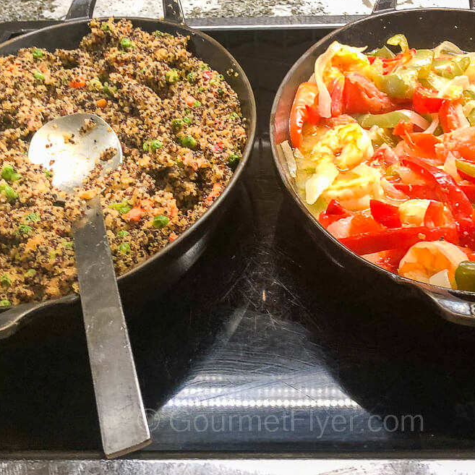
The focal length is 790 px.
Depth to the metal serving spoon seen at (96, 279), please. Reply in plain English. Roughly 61.9cm from the viewpoint.
